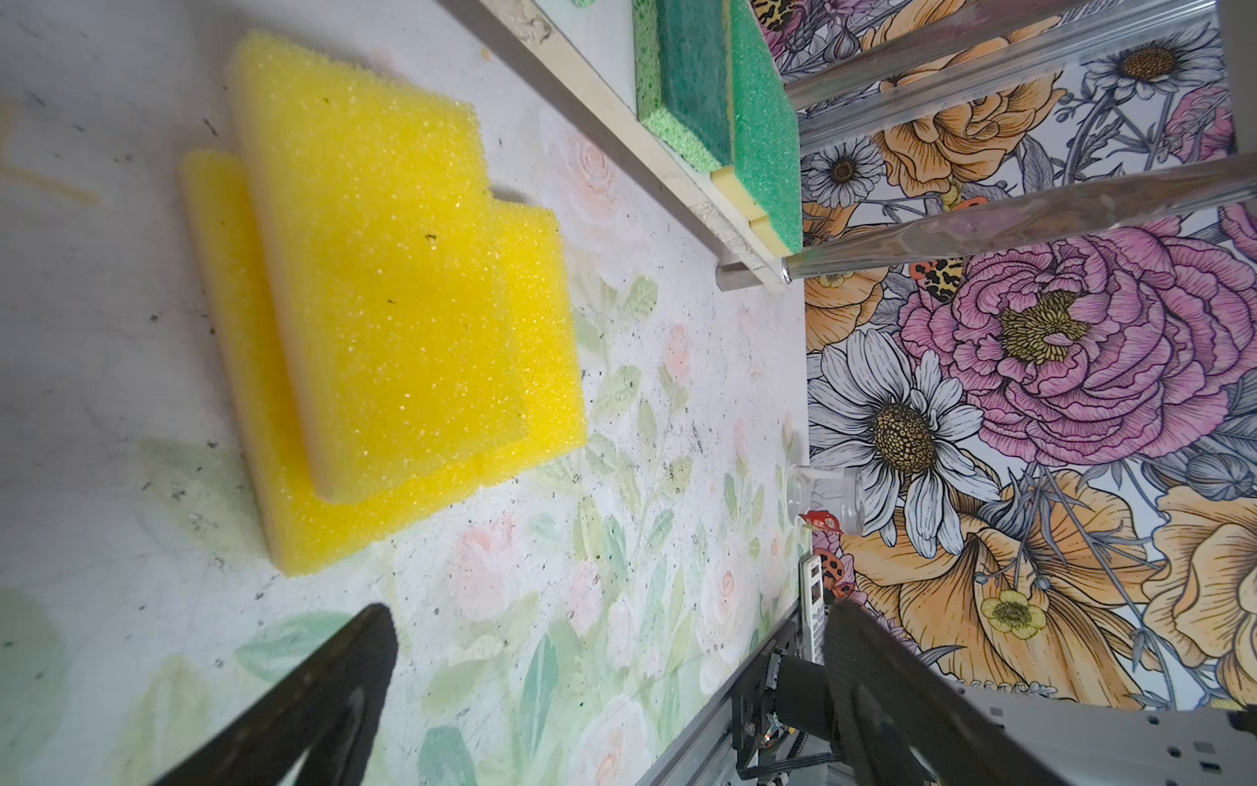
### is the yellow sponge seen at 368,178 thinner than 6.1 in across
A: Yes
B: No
A: Yes

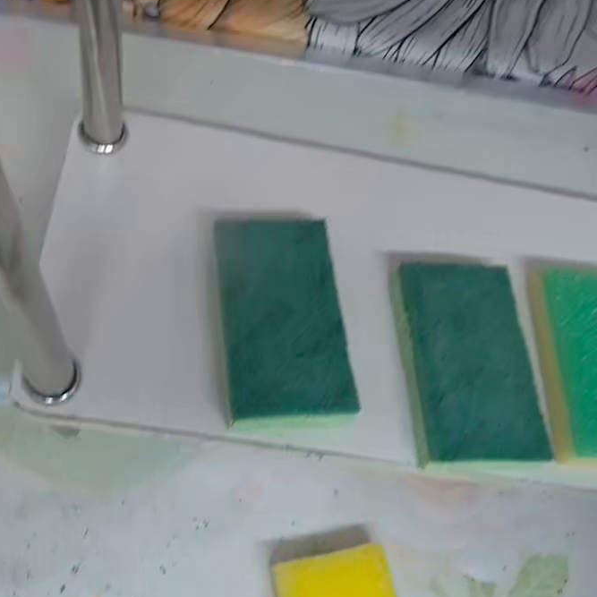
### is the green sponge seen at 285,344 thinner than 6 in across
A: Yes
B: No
A: Yes

